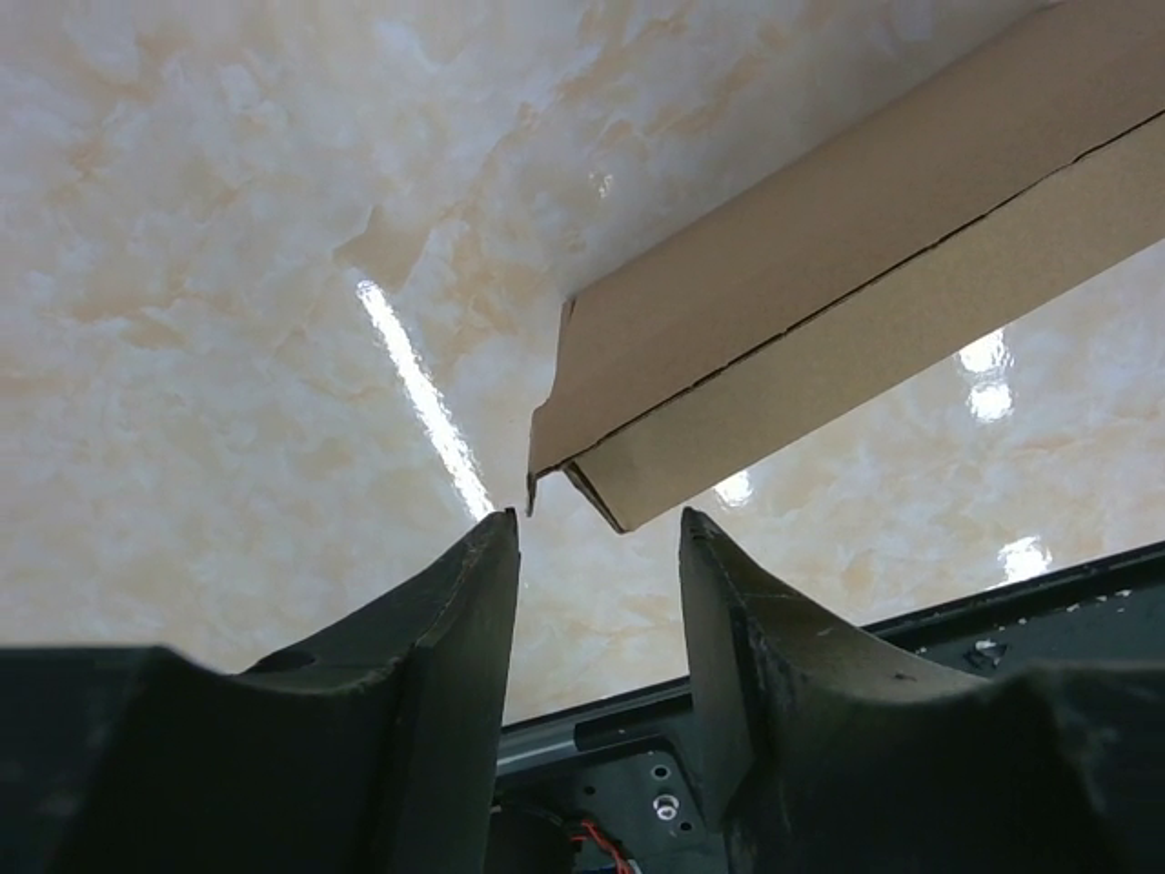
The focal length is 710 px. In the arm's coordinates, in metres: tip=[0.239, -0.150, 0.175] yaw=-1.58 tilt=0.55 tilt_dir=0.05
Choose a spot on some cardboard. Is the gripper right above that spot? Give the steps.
Cardboard: at (1009, 181)
Where the gripper would land: (601, 482)
Gap right in the picture: about 0.086 m
Gap up in the picture: about 0.069 m
Picture right, in the arm's axes = (cos(yaw), sin(yaw)) = (cos(-1.58), sin(-1.58)) = (-0.009, -1.000)
Picture up, in the arm's axes = (-sin(yaw), cos(yaw)) = (1.000, -0.009)
Move = gap right * picture right + gap up * picture up = 0.086 * (-0.009, -1.000) + 0.069 * (1.000, -0.009) = (0.068, -0.087) m
Target = tip + move = (0.239, -0.150) + (0.068, -0.087) = (0.307, -0.237) m
Length of the move = sqrt(0.068^2 + (-0.087)^2) = 0.110 m
Lined up (within 0.02 m)? 0.110 >= 0.02, so no
